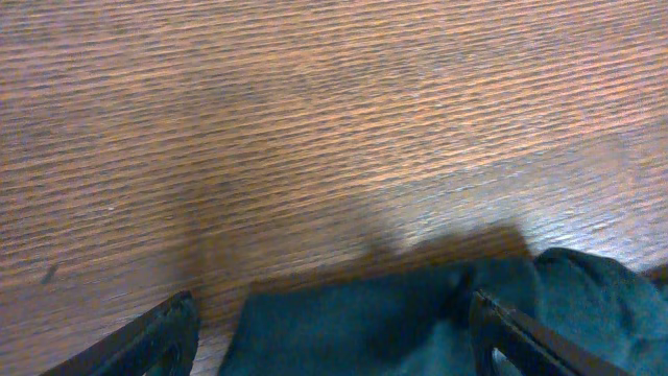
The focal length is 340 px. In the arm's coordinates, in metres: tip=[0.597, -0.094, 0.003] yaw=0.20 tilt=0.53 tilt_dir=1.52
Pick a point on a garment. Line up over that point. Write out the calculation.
Garment: pixel (381, 325)
Going straight down, the gripper lands at: (328, 301)
Error right in the picture ≈ 0.017 m
Error up in the picture ≈ -0.007 m
Picture right, in the arm's axes = (cos(yaw), sin(yaw)) = (cos(0.20), sin(0.20)) = (0.980, 0.199)
Picture up, in the arm's axes = (-sin(yaw), cos(yaw)) = (-0.199, 0.980)
Move = error right × picture right + error up × picture up = 0.017 × (0.980, 0.199) + (-0.007) × (-0.199, 0.980) = (0.018, -0.003) m
Goal = tip + move = (0.597, -0.094) + (0.018, -0.003) = (0.615, -0.097) m
Distance to move = √(0.018² + (-0.003)²) = 0.018 m
Already lined up (within 0.02 m)? 0.018 < 0.02, so yes
